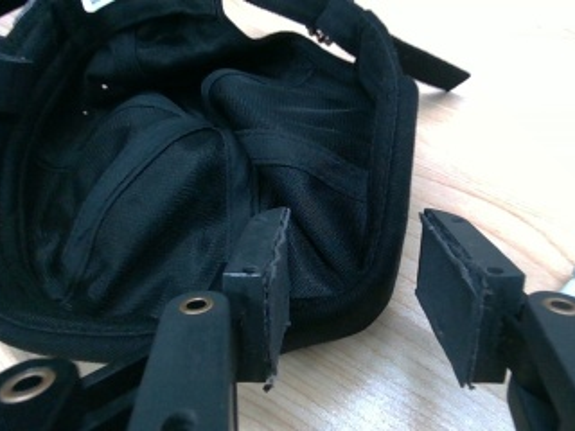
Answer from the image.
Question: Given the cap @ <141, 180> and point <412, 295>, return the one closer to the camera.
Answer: point <412, 295>

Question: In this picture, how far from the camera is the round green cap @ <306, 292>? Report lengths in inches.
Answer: Not in this picture

